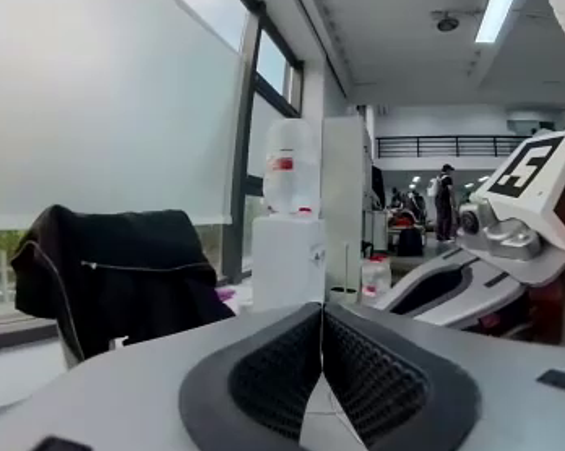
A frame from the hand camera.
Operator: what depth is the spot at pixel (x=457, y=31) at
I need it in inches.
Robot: Approx. 67.6 inches
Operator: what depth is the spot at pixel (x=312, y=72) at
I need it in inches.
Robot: Approx. 93.7 inches
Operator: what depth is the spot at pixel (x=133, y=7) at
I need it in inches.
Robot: Approx. 31.9 inches
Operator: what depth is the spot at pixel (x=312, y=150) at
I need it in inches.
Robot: Approx. 48.6 inches
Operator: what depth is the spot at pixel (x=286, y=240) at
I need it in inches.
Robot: Approx. 45.7 inches
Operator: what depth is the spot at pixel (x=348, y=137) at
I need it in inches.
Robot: Approx. 88.3 inches
